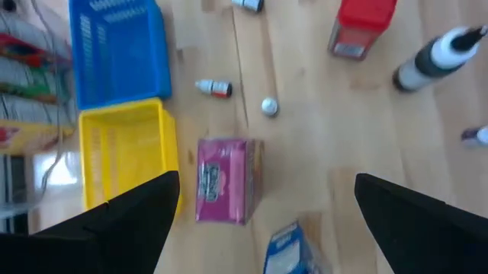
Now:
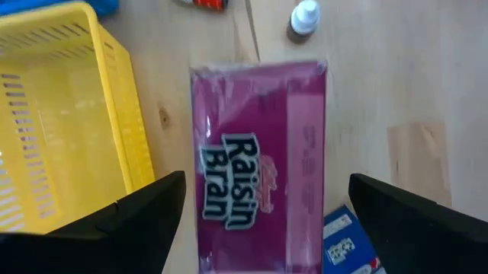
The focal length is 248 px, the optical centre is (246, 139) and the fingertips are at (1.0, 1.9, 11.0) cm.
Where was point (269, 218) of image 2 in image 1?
[222, 197]
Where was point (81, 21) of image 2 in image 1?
[155, 108]
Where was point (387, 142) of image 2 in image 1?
[326, 178]
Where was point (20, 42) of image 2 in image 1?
[122, 115]
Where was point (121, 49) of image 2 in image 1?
[171, 118]
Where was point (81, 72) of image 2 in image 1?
[149, 128]
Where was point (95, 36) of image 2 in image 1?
[160, 115]
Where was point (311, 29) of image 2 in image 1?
[272, 113]
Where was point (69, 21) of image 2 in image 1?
[148, 107]
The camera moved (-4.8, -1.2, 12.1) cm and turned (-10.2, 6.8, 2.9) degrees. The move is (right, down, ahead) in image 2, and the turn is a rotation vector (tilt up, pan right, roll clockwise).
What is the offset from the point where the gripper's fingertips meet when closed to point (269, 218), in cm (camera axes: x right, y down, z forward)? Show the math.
In image 1: (222, 197)
Lens distortion: small
Corrected for the turn = (222, 197) rotated by (10.2, -6.8, -2.9) degrees = (195, 154)
Shift in x = 195 − 269 = -74 px
Pixels from centre = 195 − 246 = -51 px
Depth = (focal length × move right − pixels from centre × move ahead) ÷ shift = (248 × (-4.8) − (-51) × 12.1) ÷ (-74) = (-1190.4 − (-617.1)) ÷ (-74) = -573.3 ÷ (-74) = 7.7 cm
Right of the camera = (x − centre x) × depth ÷ focal length = (269 − 246) × 7.7 ÷ 248 = 0.7 cm
Down from the camera = (y − centre y) × depth ÷ focal length = (218 − 139) × 7.7 ÷ 248 = 2.5 cm
From the fingertips = (right, down, depth) − fingertips = (0.7, 2.5, 7.7) − (1.0, 1.9, 11.0) = (-0.3, 0.6, -3.3) cm
Between the fingers? maybe
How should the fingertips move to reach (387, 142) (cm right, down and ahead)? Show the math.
In image 1: (326, 178)
Lens distortion: small
Corrected for the turn = (326, 178) rotated by (10.2, -6.8, -2.9) degrees = (295, 130)
Shift in x = 295 − 387 = -92 px
Pixels from centre = 295 − 246 = 49 px
Depth = (focal length × move right − pixels from centre × move ahead) ÷ shift = (248 × (-4.8) − 49 × 12.1) ÷ (-92) = (-1190.4 − 592.9) ÷ (-92) = -1783.3 ÷ (-92) = 19.4 cm
Right of the camera = (x − centre x) × depth ÷ focal length = (387 − 246) × 19.4 ÷ 248 = 11.0 cm
Down from the camera = (y − centre y) × depth ÷ focal length = (142 − 139) × 19.4 ÷ 248 = 0.2 cm
From the fingertips = (right, down, depth) − fingertips = (11.0, 0.2, 19.4) − (1.0, 1.9, 11.0) = (10.0, -1.7, 8.4) cm
Between the fingers? no
